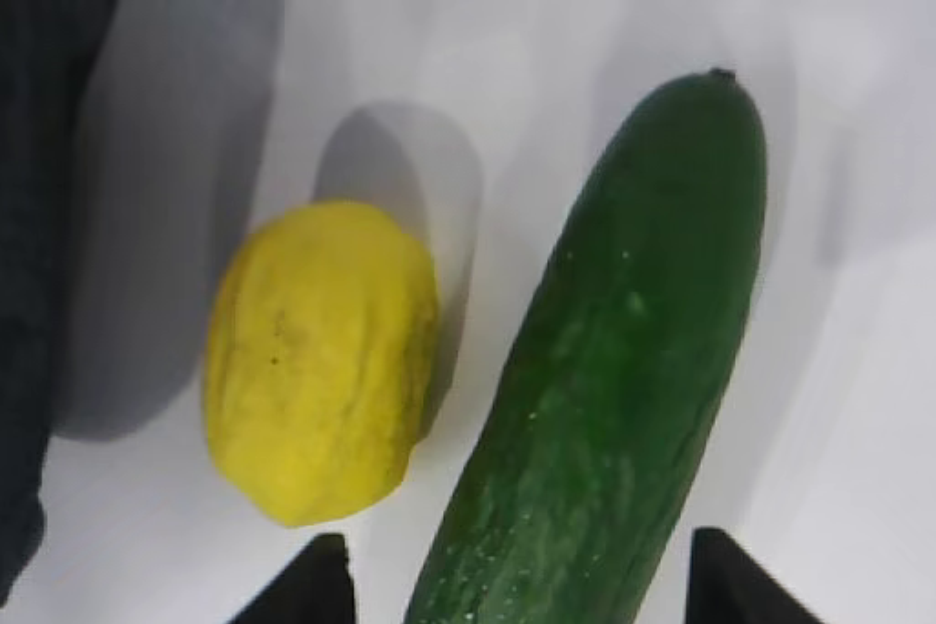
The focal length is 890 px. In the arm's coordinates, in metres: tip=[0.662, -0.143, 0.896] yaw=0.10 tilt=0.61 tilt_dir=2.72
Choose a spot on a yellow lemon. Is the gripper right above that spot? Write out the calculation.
Yellow lemon: at (322, 356)
Where the gripper would land: (745, 455)
Error right in the image ≈ -0.079 m
Error up in the image ≈ 0.026 m
Image right, in the arm's axes = (cos(yaw), sin(yaw)) = (cos(0.10), sin(0.10)) = (0.995, 0.100)
Image up, in the arm's axes = (-sin(yaw), cos(yaw)) = (-0.100, 0.995)
Move = error right × image right + error up × image up = -0.079 × (0.995, 0.100) + 0.026 × (-0.100, 0.995) = (-0.081, 0.018) m
Target = tip + move = (0.662, -0.143) + (-0.081, 0.018) = (0.581, -0.125) m
Distance to move = √((-0.081)² + 0.018²) = 0.083 m
Lined up (within 0.02 m)? 0.083 ≥ 0.02, so no
